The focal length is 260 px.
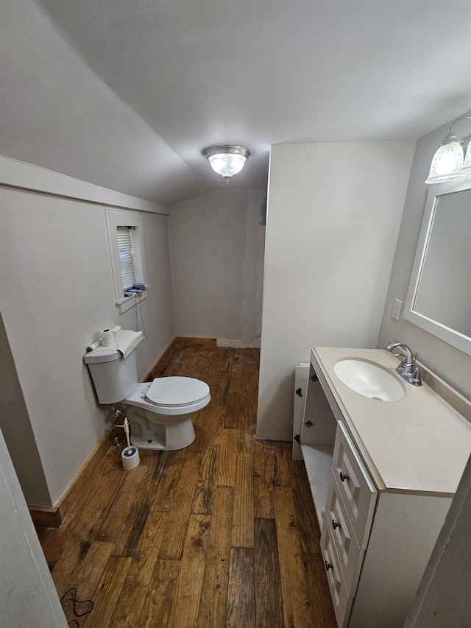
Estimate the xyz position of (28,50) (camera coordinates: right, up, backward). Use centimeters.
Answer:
(-52, 66, -65)

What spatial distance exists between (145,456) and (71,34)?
212 centimetres

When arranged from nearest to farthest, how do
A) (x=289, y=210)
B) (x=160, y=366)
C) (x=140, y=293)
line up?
(x=289, y=210) < (x=140, y=293) < (x=160, y=366)

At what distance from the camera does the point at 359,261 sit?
160 centimetres

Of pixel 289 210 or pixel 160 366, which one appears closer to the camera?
pixel 289 210

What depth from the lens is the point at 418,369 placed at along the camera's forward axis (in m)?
1.22

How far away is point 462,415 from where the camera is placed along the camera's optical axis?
3.33 ft

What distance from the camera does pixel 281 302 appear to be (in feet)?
5.63

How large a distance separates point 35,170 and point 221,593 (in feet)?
6.74

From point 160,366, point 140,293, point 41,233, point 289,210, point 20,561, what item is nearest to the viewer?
point 20,561

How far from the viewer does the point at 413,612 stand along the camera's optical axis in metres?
0.47

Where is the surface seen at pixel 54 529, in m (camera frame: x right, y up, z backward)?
(-0.97, -1.16, -1.39)

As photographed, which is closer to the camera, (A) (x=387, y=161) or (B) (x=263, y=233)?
(A) (x=387, y=161)

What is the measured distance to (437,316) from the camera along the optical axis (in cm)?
121

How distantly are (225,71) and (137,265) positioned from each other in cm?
192

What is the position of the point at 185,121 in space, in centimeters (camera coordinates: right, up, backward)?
(-22, 84, -113)

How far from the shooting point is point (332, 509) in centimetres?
110

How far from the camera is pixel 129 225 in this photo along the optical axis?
2162 mm

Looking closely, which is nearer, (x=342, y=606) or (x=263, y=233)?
(x=342, y=606)

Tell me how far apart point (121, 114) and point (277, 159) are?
830mm

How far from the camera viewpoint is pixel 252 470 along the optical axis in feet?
5.82

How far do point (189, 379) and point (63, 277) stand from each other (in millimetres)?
1116

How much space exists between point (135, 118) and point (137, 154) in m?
0.35
